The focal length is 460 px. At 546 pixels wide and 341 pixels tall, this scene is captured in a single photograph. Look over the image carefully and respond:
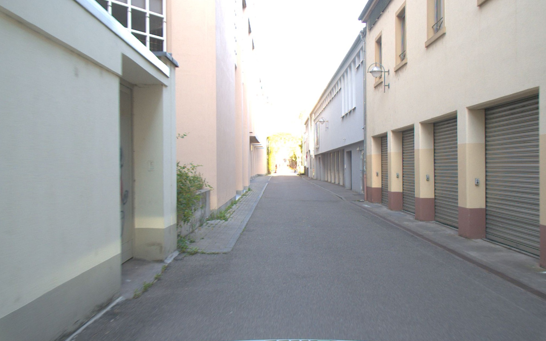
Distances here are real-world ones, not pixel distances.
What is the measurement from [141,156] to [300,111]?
68541 millimetres

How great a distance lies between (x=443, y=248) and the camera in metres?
9.18

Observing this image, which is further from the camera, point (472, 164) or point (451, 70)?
point (451, 70)

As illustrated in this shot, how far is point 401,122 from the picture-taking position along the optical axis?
52.2 feet

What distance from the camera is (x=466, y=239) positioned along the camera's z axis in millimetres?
10277

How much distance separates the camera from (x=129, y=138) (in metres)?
7.07

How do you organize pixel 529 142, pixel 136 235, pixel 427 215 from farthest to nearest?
pixel 427 215, pixel 529 142, pixel 136 235

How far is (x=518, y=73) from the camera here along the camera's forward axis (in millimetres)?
8301

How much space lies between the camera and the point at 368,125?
21451mm

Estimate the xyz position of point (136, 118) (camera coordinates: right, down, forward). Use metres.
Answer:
(-2.14, -0.77, 7.28)

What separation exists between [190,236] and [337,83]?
2522cm

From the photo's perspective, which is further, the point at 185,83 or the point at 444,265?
the point at 185,83

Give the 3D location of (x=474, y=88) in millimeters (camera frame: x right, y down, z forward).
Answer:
(4430, -1727, 10171)

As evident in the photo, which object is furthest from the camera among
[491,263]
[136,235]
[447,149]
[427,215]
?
[427,215]

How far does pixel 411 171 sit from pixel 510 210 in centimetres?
682

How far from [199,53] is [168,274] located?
803cm

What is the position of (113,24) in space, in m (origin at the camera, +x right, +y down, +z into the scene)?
(-1.69, -1.47, 4.90)

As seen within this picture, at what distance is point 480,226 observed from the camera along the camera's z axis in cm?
1050

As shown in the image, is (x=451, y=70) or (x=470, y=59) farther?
(x=451, y=70)

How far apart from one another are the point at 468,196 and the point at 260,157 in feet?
182

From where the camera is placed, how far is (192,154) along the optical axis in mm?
13115

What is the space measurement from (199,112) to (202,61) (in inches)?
54.4

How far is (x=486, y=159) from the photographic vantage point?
10480 mm
